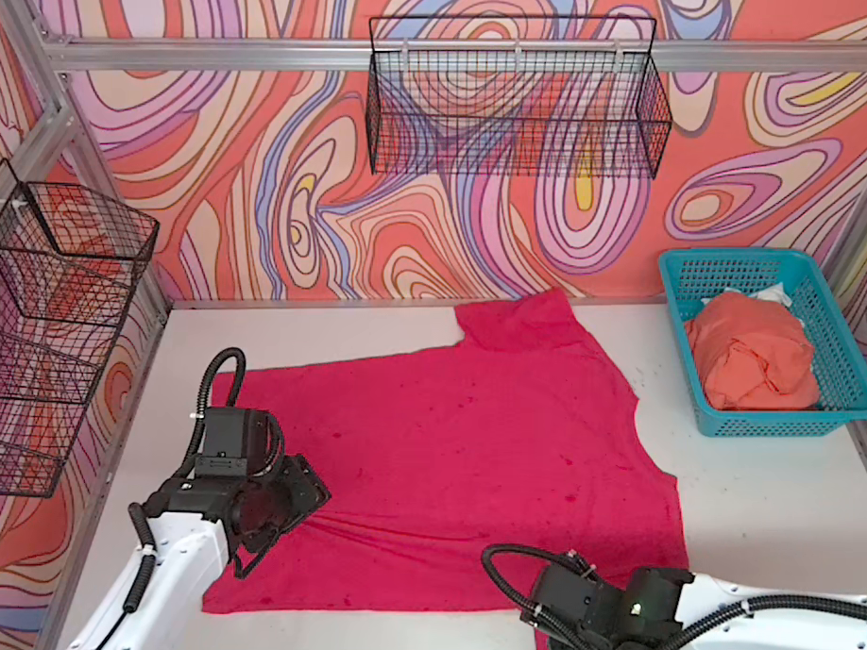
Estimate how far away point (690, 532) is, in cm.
96.4
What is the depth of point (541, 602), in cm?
63.3
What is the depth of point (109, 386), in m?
1.108
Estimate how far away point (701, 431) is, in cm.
106.9
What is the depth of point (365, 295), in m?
1.274
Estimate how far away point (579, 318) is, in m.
1.223
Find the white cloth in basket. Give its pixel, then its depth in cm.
(780, 299), 120.1 cm
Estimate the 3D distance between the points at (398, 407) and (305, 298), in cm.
32.0
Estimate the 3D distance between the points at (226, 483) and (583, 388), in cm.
64.4
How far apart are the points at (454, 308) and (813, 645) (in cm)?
85.9
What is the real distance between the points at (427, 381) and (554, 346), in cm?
22.4
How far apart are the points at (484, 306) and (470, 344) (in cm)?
12.7
